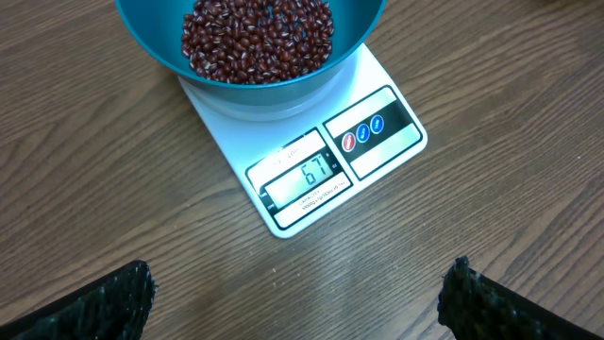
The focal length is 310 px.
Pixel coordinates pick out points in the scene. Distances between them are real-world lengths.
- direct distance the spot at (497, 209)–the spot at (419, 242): 75 mm
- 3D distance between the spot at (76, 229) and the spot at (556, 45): 463 mm
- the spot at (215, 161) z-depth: 259 mm
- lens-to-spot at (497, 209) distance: 258 mm
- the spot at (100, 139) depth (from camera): 260 mm
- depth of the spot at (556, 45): 296 mm
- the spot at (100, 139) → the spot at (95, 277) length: 113 mm
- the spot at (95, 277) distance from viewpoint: 234 mm
